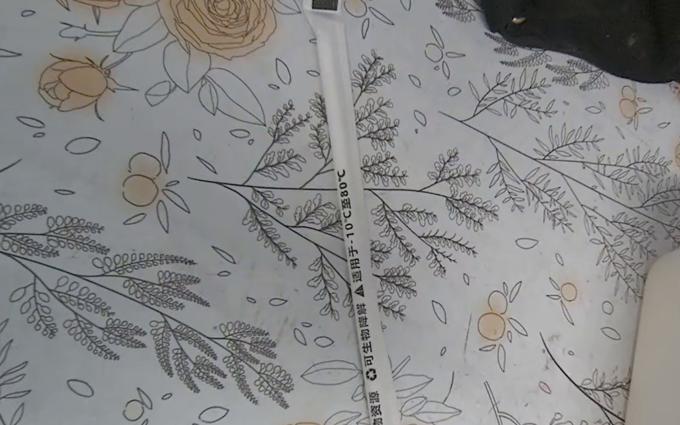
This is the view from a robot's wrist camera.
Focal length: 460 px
Q: Say whether point (315, 25) is located less than 100 millimeters from the camera that shot this.
A) Yes
B) No
A: B) No
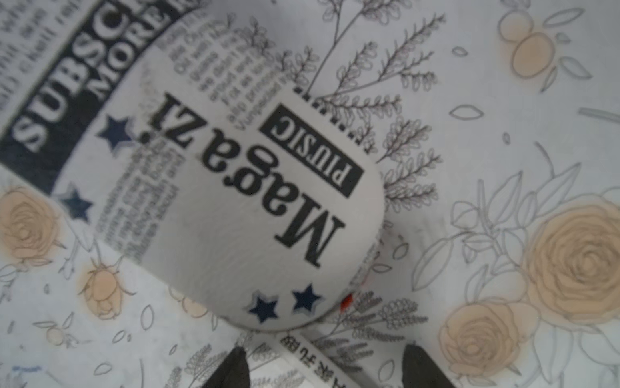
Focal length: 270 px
Q: Say whether point (475, 254) is located less than 210 millimeters from the camera that shot this.
A) No
B) Yes
A: B) Yes
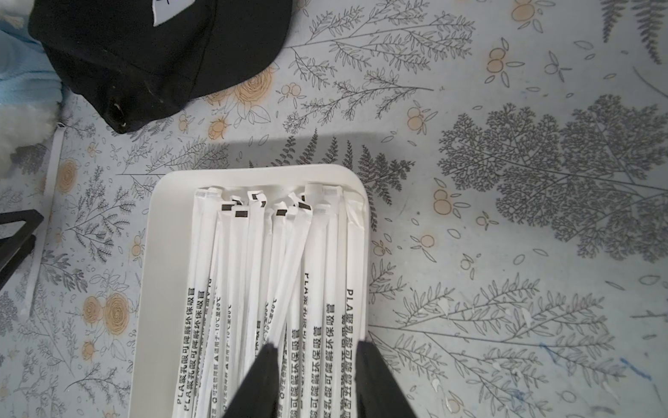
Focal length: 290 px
Q: Say whether point (589, 192) is located less than 80 millimeters from the camera that shot this.
A) Yes
B) No
A: B) No
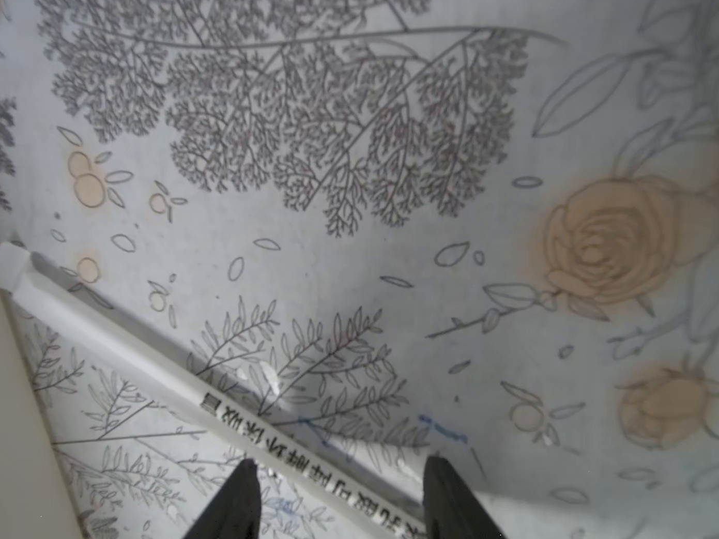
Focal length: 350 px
Q: Say whether point (352, 105) is located less than 35 millimeters from the camera that shot this.
A) No
B) Yes
A: A) No
